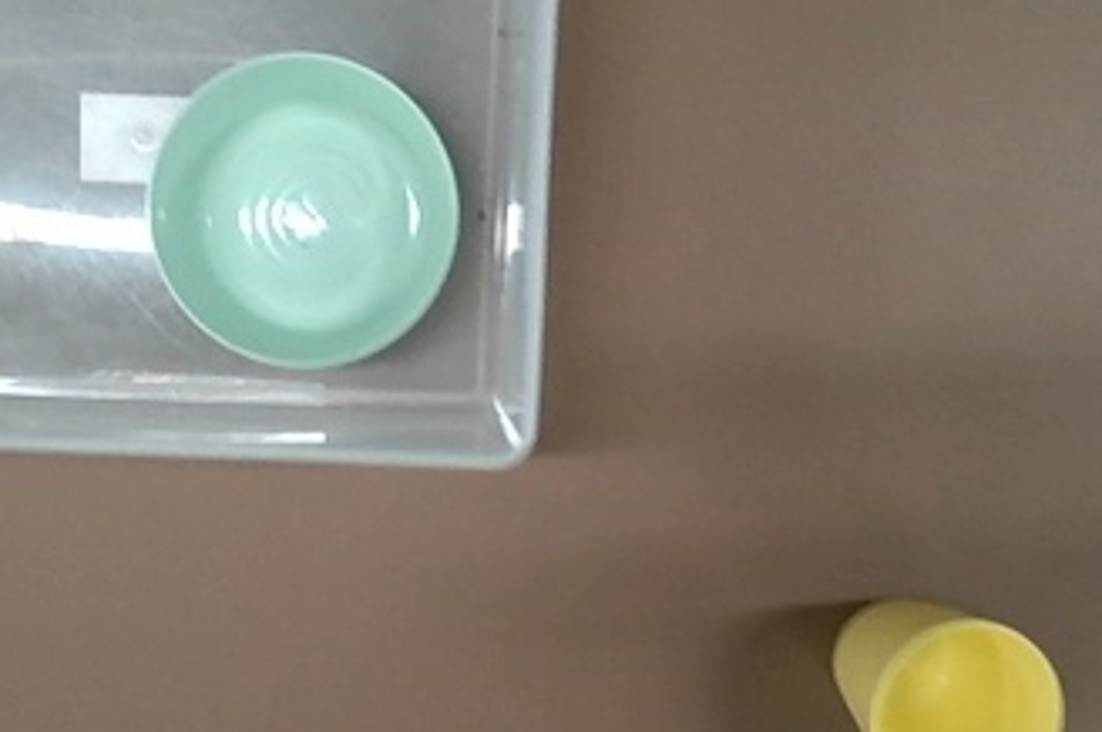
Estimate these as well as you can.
how far the cup at pixel x=959, y=710 from the mint-green bowl at pixel x=300, y=193
Answer:
35.0 cm
Check whether the mint-green bowl measures more than 30 cm from side to side. Yes or no?
Answer:
no
